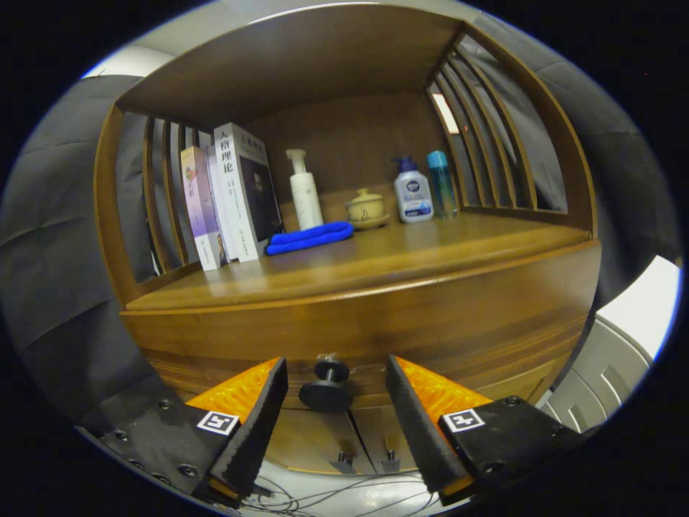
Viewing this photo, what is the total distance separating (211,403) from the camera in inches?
2.90

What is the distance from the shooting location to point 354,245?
0.285m

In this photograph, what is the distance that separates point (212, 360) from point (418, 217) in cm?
39.2

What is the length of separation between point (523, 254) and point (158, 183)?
0.501 m

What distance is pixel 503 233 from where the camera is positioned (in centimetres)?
19.8

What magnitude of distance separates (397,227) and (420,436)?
1.188 ft

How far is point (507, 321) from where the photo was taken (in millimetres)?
147

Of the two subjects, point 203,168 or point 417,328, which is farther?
point 203,168

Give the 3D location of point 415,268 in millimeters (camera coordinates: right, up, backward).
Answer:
(48, -8, -154)

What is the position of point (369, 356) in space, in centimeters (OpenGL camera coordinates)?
(1.9, -8.3, -16.0)

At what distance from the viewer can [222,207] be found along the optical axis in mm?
336

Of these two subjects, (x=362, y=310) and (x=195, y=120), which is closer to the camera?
(x=362, y=310)

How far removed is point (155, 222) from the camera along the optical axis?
272 millimetres

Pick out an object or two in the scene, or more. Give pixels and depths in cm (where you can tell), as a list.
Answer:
- white pump bottle [305,192]: 39.2 cm
- drawer [377,334]: 15.6 cm
- blue pump [413,192]: 39.0 cm
- small dark handle [342,459]
- wooden cabinet [219,345]: 17.2 cm
- countertop [377,262]: 19.0 cm

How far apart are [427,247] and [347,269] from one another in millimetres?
80

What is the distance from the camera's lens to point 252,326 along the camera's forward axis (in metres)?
0.165

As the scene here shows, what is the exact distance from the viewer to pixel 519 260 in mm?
142
